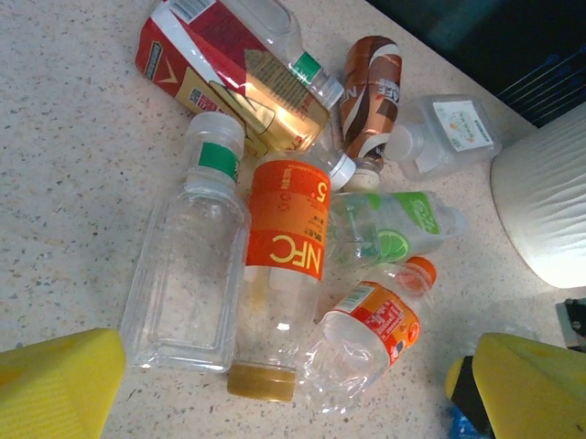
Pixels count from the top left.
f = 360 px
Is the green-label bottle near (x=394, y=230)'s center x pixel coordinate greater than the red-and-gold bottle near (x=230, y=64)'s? yes
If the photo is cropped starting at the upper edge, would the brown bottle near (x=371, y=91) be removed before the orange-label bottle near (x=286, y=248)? yes
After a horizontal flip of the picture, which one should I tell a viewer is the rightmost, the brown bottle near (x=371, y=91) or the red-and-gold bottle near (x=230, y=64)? the red-and-gold bottle
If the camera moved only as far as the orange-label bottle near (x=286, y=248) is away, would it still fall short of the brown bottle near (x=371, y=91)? yes
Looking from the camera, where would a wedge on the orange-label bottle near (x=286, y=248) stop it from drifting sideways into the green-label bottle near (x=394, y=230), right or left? right
